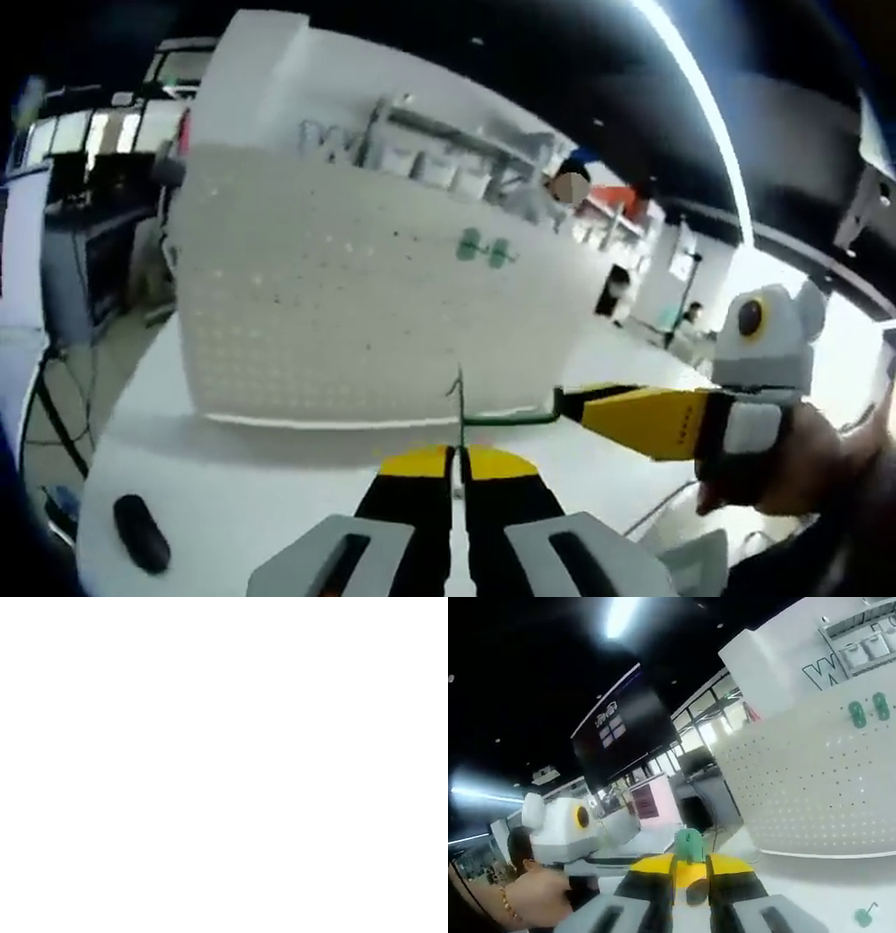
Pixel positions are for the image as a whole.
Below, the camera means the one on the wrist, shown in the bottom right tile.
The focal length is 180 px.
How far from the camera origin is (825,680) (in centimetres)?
154.7

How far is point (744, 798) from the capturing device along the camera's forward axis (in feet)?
1.451

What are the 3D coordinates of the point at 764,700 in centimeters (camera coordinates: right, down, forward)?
(136.9, -98.0, 229.9)

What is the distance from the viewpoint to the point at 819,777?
0.254 metres

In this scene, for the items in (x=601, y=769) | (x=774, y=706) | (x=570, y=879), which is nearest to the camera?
(x=570, y=879)

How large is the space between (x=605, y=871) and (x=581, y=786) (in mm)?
6505

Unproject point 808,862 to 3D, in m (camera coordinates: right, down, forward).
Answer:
(0.332, 0.242, 0.299)

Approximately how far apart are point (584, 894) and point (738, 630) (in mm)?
3183

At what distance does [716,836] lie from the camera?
7.996 feet

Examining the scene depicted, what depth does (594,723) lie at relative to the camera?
77.1 centimetres

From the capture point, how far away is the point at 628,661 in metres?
2.334

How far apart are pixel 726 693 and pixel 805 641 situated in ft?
7.353

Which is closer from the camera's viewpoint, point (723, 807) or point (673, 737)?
point (673, 737)

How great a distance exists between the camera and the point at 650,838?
2.500 feet

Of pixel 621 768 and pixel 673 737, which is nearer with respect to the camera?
pixel 673 737

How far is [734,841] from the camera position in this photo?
61.0 centimetres

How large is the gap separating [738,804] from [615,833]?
3.629m

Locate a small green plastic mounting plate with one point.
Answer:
(688, 844)
